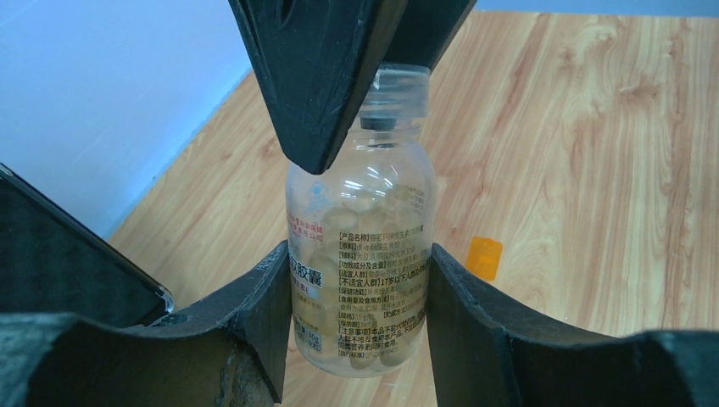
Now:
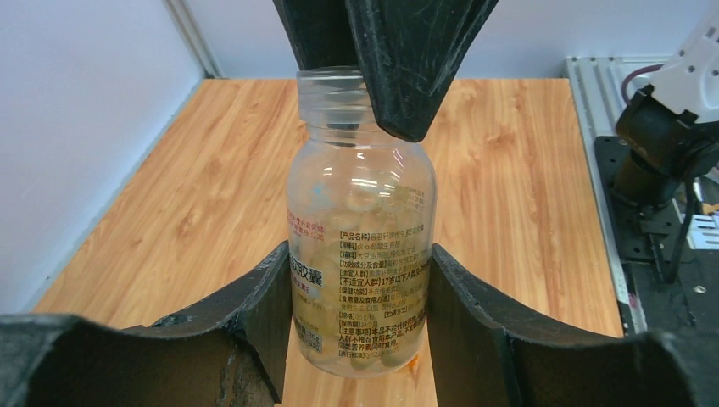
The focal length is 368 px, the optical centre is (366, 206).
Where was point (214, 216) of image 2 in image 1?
hidden
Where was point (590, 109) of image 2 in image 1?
out of view
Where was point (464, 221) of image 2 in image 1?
[570, 182]
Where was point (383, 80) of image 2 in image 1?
moved
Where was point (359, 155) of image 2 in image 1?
moved
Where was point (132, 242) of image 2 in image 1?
[223, 156]
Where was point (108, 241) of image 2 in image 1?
[203, 152]
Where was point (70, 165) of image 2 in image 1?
[178, 76]
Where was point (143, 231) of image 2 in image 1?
[234, 146]
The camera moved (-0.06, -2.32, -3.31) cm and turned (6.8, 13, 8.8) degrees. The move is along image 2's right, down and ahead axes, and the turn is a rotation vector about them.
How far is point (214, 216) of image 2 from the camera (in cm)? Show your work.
In image 1: hidden, so can't triangulate
Estimated depth ~ 53.4 cm
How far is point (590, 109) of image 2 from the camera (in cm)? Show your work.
In image 1: out of view, so can't triangulate
Estimated depth ~ 56.7 cm
